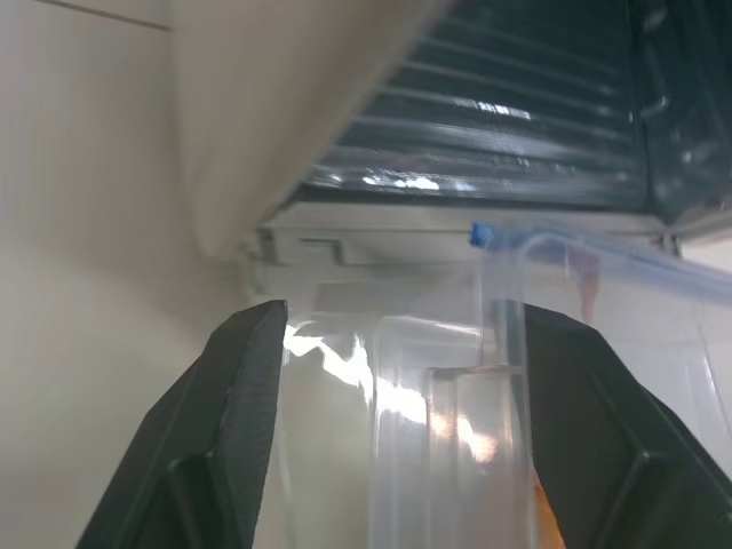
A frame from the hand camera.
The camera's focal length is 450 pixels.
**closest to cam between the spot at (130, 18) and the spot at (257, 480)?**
the spot at (257, 480)

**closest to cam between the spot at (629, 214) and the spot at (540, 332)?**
the spot at (540, 332)

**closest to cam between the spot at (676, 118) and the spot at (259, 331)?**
the spot at (259, 331)

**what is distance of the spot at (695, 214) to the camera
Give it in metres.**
0.217 m

